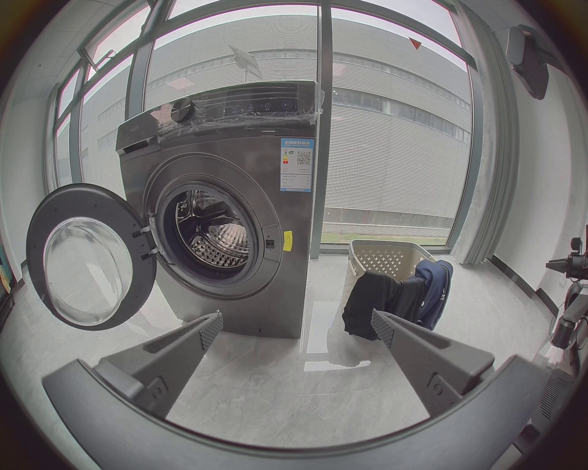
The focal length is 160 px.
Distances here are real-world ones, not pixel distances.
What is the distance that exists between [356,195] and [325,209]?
251mm

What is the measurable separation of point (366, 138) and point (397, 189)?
1.522 ft

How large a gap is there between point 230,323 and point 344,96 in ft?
4.65

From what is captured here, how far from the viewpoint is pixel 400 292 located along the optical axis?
46.3 cm

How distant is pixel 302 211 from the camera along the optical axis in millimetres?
351

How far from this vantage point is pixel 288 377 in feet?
1.48

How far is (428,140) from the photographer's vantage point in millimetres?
887

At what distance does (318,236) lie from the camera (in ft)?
3.56

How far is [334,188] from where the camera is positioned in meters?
1.09

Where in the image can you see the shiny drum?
(213, 235)

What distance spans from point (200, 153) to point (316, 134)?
0.26 m

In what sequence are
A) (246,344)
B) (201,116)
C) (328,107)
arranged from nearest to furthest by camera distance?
(201,116) → (246,344) → (328,107)

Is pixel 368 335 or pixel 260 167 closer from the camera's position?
pixel 260 167

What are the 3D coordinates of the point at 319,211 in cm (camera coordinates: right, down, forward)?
(16.7, -15.1, 100.4)

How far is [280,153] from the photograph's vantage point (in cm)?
29.8

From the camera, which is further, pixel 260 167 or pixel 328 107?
pixel 328 107

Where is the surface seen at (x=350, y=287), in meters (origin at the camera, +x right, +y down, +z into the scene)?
(0.240, 0.223, 0.630)

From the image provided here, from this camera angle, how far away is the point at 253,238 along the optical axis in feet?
1.28
